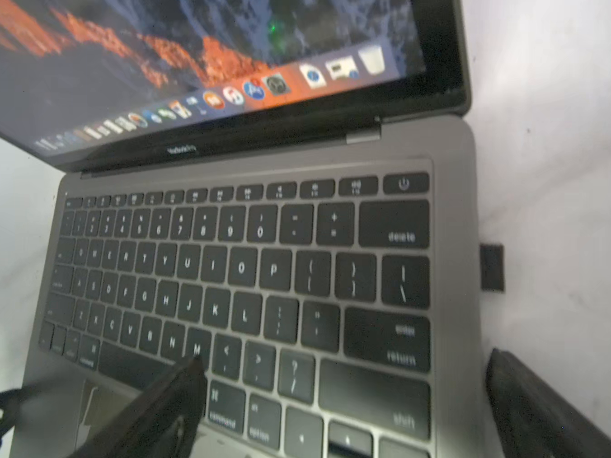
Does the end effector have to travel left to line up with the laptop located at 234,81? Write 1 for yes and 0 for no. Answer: 1
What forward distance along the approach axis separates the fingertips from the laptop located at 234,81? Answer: 0.063 m in the pointing direction.
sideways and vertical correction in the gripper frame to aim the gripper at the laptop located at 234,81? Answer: It's 0.043 m left and 0.073 m up in the gripper's frame.
